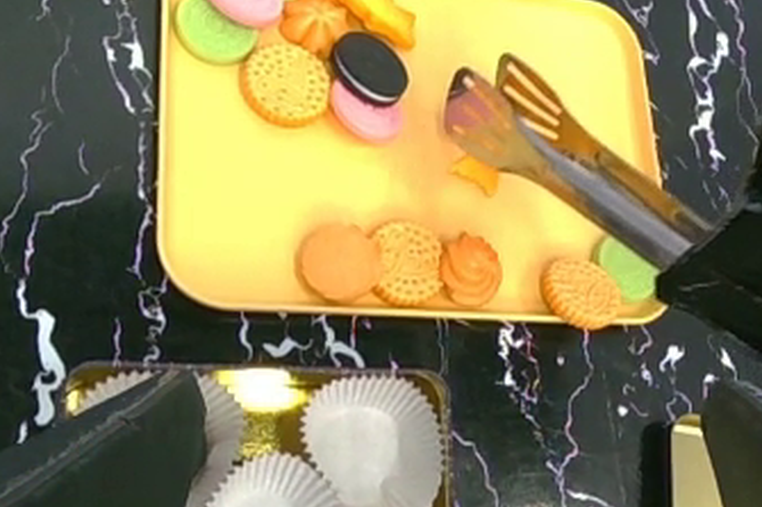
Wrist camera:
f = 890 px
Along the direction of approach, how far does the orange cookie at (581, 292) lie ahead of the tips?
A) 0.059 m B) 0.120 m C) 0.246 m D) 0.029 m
C) 0.246 m
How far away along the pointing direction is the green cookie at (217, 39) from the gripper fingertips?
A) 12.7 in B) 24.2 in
A) 12.7 in
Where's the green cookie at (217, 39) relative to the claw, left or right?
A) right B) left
B) left
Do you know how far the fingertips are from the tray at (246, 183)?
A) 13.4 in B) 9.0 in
A) 13.4 in
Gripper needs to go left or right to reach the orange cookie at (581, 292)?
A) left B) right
B) right
